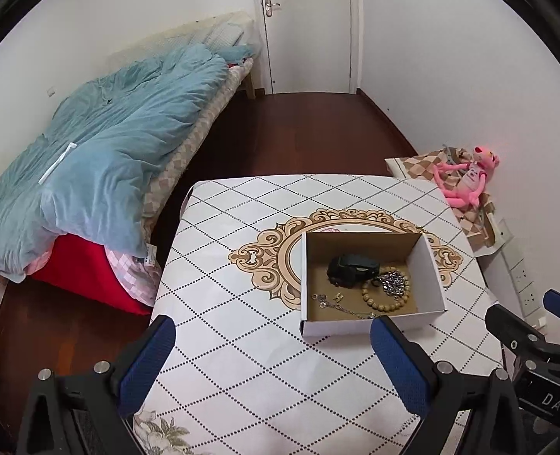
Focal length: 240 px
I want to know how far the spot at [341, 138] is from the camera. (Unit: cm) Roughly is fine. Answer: Roughly 148 cm
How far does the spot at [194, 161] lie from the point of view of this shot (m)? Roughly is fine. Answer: Roughly 1.39 m
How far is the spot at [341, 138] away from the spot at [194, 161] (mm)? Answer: Roughly 966 mm
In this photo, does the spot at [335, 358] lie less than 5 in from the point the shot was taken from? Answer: No
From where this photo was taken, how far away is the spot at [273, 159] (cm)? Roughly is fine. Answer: Roughly 133 cm
